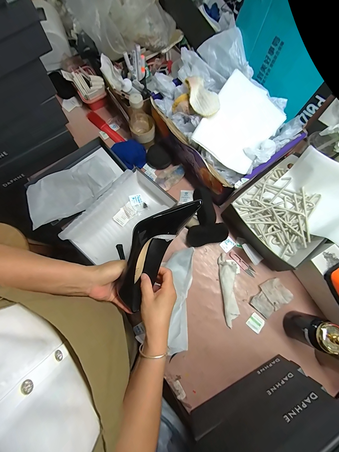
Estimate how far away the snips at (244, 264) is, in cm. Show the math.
Edge pixels: (229, 252), (255, 276)
Actual size ≈ 11.2 cm
Apparent size = sqrt((255 - 229)^2 + (276 - 252)^2) = 35 px
Focal length ≈ 190 px
Distance = focal length * actual size / apparent size = 190 * 11.2 / 35 = 60.8 cm
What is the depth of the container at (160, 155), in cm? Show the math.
Edge pixels: (149, 147), (168, 166)
Actual size ≈ 9.8 cm
Apparent size = sqrt((168 - 149)^2 + (166 - 147)^2) = 27 px
Distance = focal length * actual size / apparent size = 190 * 9.8 / 27 = 69.0 cm
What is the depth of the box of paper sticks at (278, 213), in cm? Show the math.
Edge pixels: (227, 224), (298, 157)
Actual size ≈ 31.6 cm
Apparent size = sqrt((298 - 227)^2 + (224 - 157)^2) = 98 px
Distance = focal length * actual size / apparent size = 190 * 31.6 / 98 = 61.3 cm
